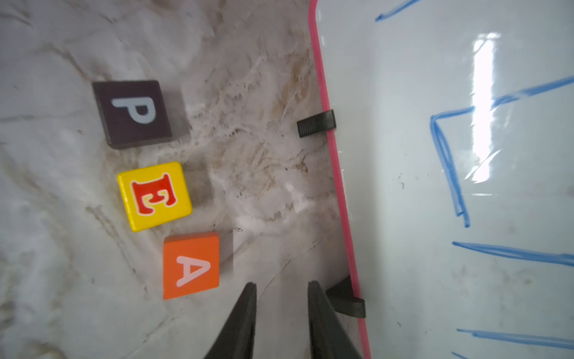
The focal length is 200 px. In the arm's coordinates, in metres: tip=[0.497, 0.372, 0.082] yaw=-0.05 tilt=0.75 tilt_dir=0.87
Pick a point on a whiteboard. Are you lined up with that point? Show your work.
Whiteboard: pixel (449, 80)
Where the gripper would land if lowered straight down: (244, 261)
Gap right in the picture ≈ 0.094 m
Gap up in the picture ≈ 0.110 m
Picture right, in the arm's axes = (cos(yaw), sin(yaw)) = (cos(-0.05), sin(-0.05)) = (0.999, -0.050)
Picture up, in the arm's axes = (-sin(yaw), cos(yaw)) = (0.050, 0.999)
Move = gap right · picture right + gap up · picture up = 0.094 · (0.999, -0.050) + 0.110 · (0.050, 0.999) = (0.099, 0.105) m
Goal = tip + move = (0.497, 0.372) + (0.099, 0.105) = (0.596, 0.477) m
Distance to move = √(0.099² + 0.105²) = 0.144 m
Lined up (within 0.02 m)? 0.144 ≥ 0.02, so no
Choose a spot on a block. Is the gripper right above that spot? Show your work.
Block: pixel (152, 187)
Where the gripper would land if lowered straight down: (244, 261)
Gap right in the picture ≈ -0.057 m
Gap up in the picture ≈ 0.047 m
Picture right, in the arm's axes = (cos(yaw), sin(yaw)) = (cos(-0.05), sin(-0.05)) = (0.999, -0.050)
Picture up, in the arm's axes = (-sin(yaw), cos(yaw)) = (0.050, 0.999)
Move = gap right · picture right + gap up · picture up = -0.057 · (0.999, -0.050) + 0.047 · (0.050, 0.999) = (-0.055, 0.050) m
Goal = tip + move = (0.497, 0.372) + (-0.055, 0.050) = (0.442, 0.422) m
Distance to move = √((-0.055)² + 0.050²) = 0.074 m
Lined up (within 0.02 m)? 0.074 ≥ 0.02, so no
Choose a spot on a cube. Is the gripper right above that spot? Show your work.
Cube: pixel (130, 101)
Where the gripper would land if lowered straight down: (244, 261)
Gap right in the picture ≈ -0.071 m
Gap up in the picture ≈ 0.090 m
Picture right, in the arm's axes = (cos(yaw), sin(yaw)) = (cos(-0.05), sin(-0.05)) = (0.999, -0.050)
Picture up, in the arm's axes = (-sin(yaw), cos(yaw)) = (0.050, 0.999)
Move = gap right · picture right + gap up · picture up = -0.071 · (0.999, -0.050) + 0.090 · (0.050, 0.999) = (-0.066, 0.093) m
Goal = tip + move = (0.497, 0.372) + (-0.066, 0.093) = (0.431, 0.465) m
Distance to move = √((-0.066)² + 0.093²) = 0.114 m
Lined up (within 0.02 m)? 0.114 ≥ 0.02, so no
